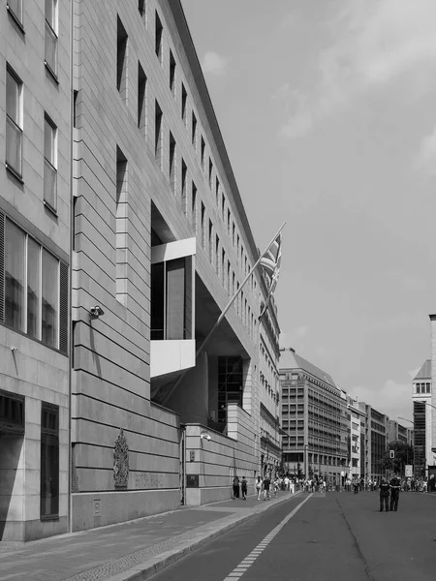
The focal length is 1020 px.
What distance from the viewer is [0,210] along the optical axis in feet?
64.2

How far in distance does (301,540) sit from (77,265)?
335 inches

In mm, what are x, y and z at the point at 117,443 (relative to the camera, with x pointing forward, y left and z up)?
(29109, 2868, -4392)

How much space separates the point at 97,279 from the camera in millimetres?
26797

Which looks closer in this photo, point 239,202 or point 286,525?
point 286,525

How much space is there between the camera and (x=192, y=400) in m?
61.5

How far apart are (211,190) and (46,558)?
3977 centimetres

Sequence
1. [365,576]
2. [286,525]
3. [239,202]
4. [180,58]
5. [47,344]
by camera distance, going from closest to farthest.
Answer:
[365,576], [47,344], [286,525], [180,58], [239,202]

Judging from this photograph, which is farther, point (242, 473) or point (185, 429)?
point (242, 473)

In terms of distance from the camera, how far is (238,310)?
6938 cm

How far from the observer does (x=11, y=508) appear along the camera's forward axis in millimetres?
20188

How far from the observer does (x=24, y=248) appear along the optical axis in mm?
21141

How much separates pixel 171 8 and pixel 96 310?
19.4 meters

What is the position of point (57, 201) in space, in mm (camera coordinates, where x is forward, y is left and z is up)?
(23625, 3722, 2058)

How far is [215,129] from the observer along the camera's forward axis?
2168 inches

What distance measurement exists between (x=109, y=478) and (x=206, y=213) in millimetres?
25905

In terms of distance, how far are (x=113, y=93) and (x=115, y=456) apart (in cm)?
1052

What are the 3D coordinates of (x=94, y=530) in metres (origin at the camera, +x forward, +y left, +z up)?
(25.62, 3.11, -6.04)

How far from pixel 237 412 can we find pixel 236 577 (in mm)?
52103

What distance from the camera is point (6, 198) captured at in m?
20.0

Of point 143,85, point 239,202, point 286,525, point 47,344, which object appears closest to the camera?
point 47,344

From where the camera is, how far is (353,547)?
20.7 meters
